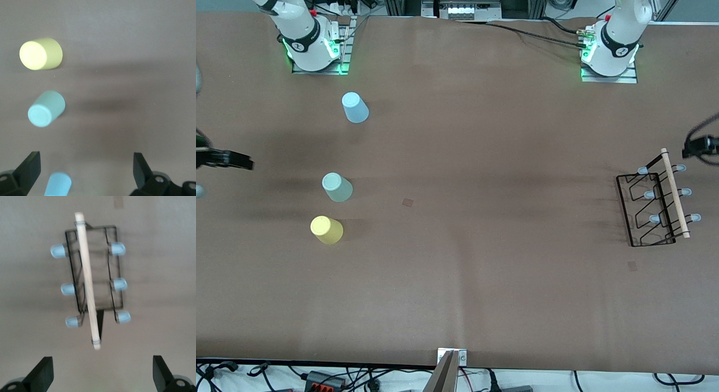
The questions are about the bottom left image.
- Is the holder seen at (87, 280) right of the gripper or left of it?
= left
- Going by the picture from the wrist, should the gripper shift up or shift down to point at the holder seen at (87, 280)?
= up
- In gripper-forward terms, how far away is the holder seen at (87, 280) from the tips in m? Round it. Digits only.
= 0.13
